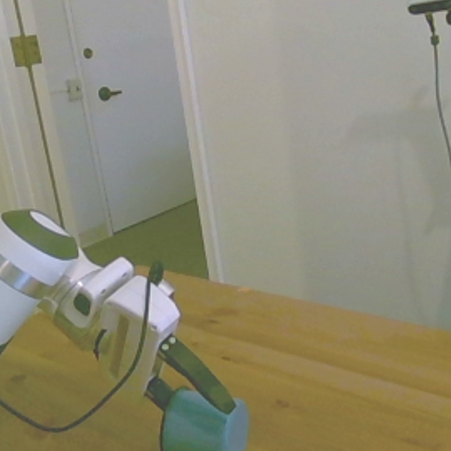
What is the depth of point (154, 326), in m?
0.68
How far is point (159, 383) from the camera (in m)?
0.78
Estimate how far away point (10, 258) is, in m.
0.67
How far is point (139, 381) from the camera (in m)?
0.76
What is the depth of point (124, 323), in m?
0.72
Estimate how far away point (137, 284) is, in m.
0.70
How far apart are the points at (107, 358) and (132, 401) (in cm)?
6.5
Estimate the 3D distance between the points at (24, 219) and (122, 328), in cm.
15.9
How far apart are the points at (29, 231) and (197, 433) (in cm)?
29.8
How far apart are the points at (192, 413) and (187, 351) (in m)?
0.10
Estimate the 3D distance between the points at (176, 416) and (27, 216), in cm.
28.7
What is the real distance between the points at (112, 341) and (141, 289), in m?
0.10
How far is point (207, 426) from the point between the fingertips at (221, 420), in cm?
4.2
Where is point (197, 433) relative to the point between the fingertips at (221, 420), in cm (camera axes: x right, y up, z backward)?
-2.7, -2.4, -2.5
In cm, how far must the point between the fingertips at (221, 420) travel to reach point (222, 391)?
5.0
